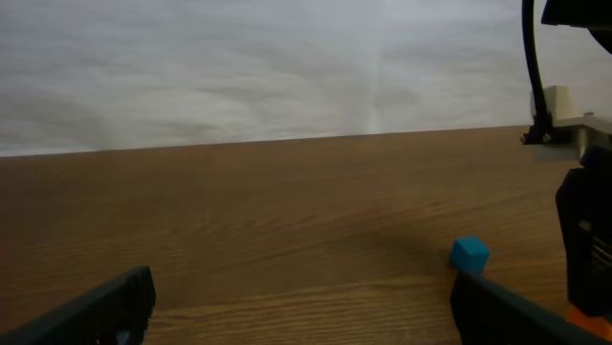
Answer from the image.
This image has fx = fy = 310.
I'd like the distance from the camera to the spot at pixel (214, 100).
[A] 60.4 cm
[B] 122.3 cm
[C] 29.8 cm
A

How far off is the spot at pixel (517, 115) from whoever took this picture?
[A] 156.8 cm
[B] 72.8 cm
B

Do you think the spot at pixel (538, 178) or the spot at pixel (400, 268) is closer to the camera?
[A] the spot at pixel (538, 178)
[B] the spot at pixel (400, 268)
B

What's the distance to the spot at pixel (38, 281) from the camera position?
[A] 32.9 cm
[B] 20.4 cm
A

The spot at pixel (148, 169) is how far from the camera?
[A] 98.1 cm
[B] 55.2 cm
B

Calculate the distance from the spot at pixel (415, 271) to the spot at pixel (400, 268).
1.6 cm

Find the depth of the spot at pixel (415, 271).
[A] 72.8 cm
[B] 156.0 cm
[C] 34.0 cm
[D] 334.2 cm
C

